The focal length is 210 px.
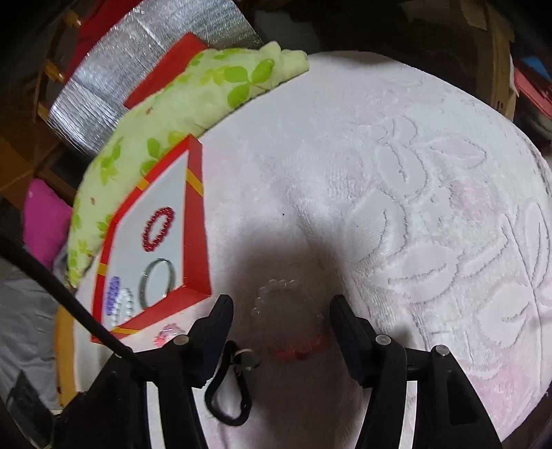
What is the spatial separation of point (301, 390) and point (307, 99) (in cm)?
31.7

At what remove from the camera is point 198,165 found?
257mm

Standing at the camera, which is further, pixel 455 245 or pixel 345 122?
pixel 345 122

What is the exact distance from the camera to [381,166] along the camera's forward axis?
5.80 inches

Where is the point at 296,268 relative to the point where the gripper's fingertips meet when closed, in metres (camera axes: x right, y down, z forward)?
(0.011, -0.019, 0.014)

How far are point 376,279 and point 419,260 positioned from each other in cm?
3.0

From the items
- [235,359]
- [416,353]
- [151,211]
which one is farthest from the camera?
[151,211]

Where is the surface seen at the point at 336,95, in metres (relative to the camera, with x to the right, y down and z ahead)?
(0.074, -0.192, 0.220)

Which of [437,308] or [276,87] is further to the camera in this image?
[276,87]

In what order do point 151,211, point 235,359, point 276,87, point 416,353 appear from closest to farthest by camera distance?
point 416,353, point 235,359, point 151,211, point 276,87

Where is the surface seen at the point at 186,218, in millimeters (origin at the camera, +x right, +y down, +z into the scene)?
(-85, -23, 182)

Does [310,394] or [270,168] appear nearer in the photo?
[310,394]

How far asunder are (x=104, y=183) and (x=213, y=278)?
0.41 meters

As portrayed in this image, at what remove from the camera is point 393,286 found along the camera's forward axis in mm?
110

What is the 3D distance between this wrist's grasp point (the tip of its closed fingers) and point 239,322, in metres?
0.04

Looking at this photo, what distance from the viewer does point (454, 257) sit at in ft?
0.32

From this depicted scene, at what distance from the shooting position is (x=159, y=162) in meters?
0.31

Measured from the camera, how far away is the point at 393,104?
17.2 centimetres

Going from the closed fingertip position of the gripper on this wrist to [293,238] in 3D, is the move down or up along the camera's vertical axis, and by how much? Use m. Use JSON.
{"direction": "up", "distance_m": 0.040}

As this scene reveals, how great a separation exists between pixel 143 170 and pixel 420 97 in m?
0.47

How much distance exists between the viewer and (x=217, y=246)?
0.19m

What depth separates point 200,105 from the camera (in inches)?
11.69

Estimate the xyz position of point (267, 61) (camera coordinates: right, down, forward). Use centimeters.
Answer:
(-2.1, -31.2, 26.5)

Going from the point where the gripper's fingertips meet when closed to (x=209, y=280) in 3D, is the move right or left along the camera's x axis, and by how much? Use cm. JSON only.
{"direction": "left", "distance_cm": 6.1}

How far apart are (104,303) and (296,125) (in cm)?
40.3

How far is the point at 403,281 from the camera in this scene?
4.24 inches

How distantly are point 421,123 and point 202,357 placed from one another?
0.24 metres
